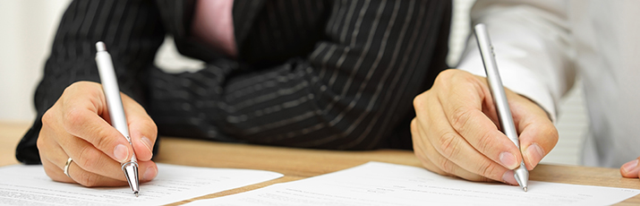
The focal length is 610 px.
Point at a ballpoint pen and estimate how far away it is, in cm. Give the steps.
Location: (500, 98)
Opposite edges: (479, 23), (525, 190)
Apparent size = √((525 - 479)² + (190 - 23)²) = 173 px
Physical size ≈ 13.2 cm
Depth = focal length × physical size / apparent size = 610 × 13.2 / 173 = 46.5 cm
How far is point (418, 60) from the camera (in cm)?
62.5
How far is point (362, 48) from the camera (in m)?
0.613
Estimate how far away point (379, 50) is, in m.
0.610
